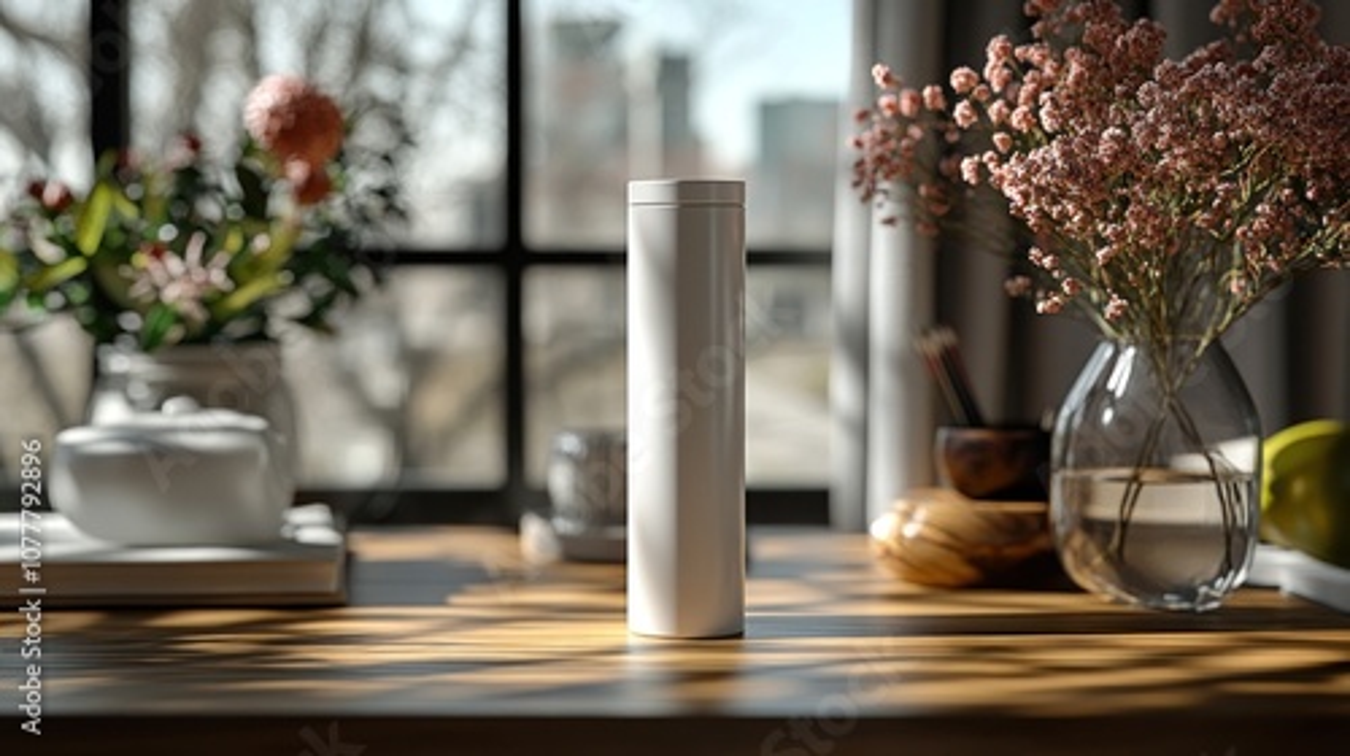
(1) width check, the bundle of sticks vs 0.047 metres: is it wider
Answer in JSON.
Solution: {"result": false}
(2) What gripper opening do I need for the white cylindrical container? (in metres) Answer in JSON.
Solution: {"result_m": 0.06}
(3) Farther one, the bundle of sticks or the white cylindrical container? Answer in JSON.
Solution: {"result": "bundle of sticks"}
(4) Estimate the actual length of the white cylindrical container. (in metres) Answer in JSON.
Solution: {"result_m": 0.27}
(5) More than 0.2 metres wide: is that true of the glass vase? Answer in JSON.
Solution: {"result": false}
(6) How long is the wooden bowl near (957,538), measured along its longest visible side? (in metres) Answer in JSON.
Solution: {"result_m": 0.12}
(7) Which one is physically bigger: the white ceramic pot, or the white tumbler lid? Answer in JSON.
Solution: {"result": "white ceramic pot"}
